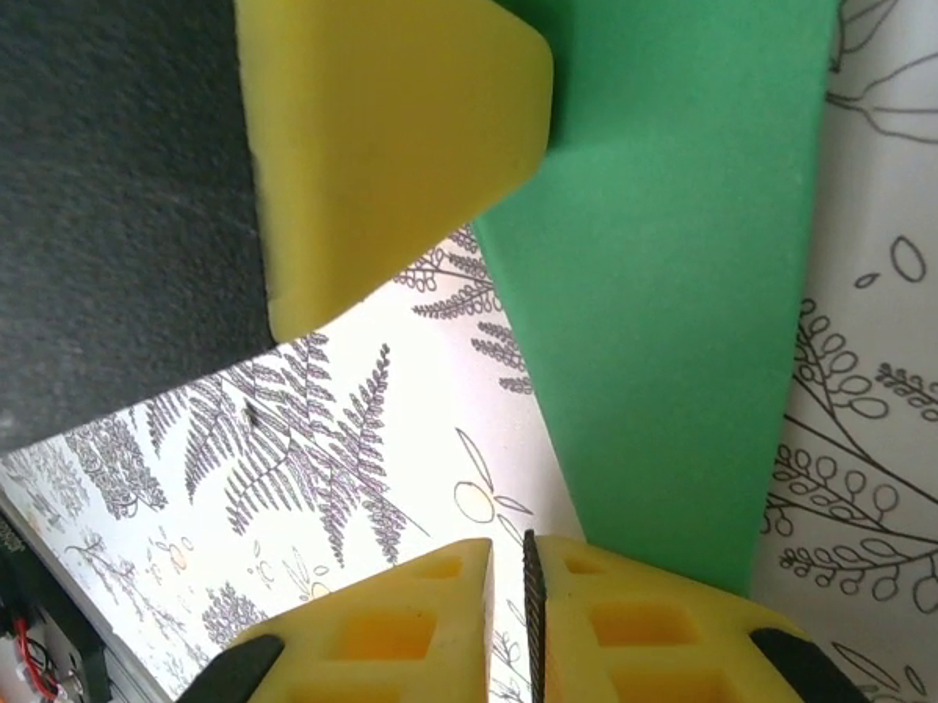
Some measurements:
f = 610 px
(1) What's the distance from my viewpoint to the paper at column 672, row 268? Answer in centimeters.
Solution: About 6.9 cm from the camera.
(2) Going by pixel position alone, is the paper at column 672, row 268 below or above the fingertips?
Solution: In the image, the paper at column 672, row 268 is above the fingertips.
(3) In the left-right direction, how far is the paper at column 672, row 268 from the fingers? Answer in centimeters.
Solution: Close to 1.8 cm right.
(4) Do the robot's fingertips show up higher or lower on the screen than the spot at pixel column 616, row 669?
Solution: The robot's fingertips are higher in the photo.
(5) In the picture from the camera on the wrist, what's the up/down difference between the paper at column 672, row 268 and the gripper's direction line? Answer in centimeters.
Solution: Moving 4.9 cm up aligns it.
